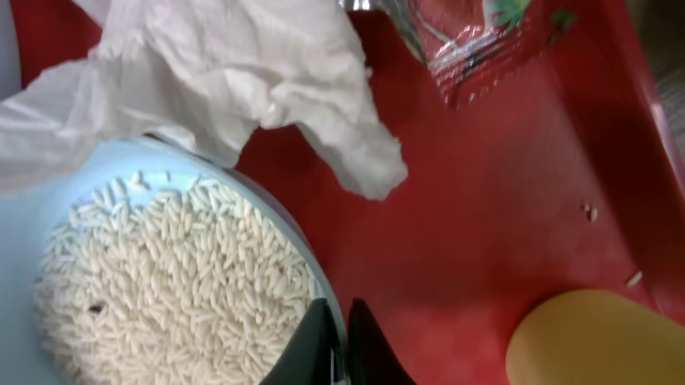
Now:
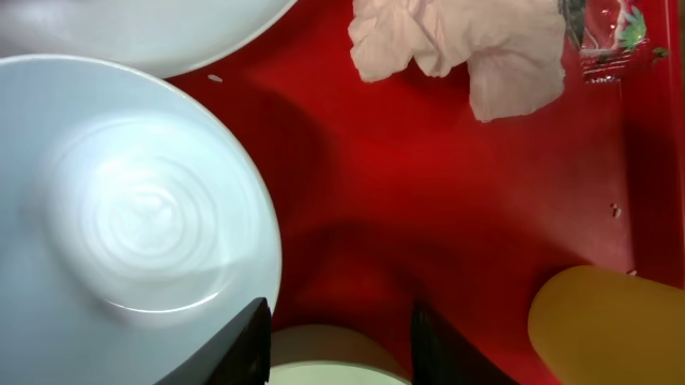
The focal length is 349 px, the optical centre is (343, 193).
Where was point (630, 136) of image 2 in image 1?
[582, 112]
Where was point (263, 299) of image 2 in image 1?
on the gripper
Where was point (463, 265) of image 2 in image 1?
[404, 340]
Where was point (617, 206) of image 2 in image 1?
[590, 207]
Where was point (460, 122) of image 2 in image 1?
[327, 185]
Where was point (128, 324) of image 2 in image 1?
out of view
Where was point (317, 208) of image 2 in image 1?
hidden
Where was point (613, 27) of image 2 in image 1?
[475, 0]
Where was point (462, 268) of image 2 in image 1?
[404, 344]
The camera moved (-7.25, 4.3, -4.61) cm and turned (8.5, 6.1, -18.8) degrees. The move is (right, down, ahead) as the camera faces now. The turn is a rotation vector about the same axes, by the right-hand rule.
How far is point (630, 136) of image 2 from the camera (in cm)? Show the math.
Same point in image 1: (582, 112)
Lens distortion: small
Without the rotation = (582, 112) rotated by (-8.5, -6.1, 18.8) degrees = (534, 237)
Parallax in y = 237 - 136 = 101 px
Pixels from centre = 237 - 193 = 44 px
Depth = (focal length * move down - pixels from centre * move ahead) / parallax = (349 * 4.3 - 44 * (-4.61)) / 101 = (1500.7 - (-202.84)) / 101 = 1703.54 / 101 = 16.9 cm
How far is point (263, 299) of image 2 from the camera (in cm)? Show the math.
Same point in image 1: it moves with the camera, so can't triangulate
Depth ≈ 8.9 cm
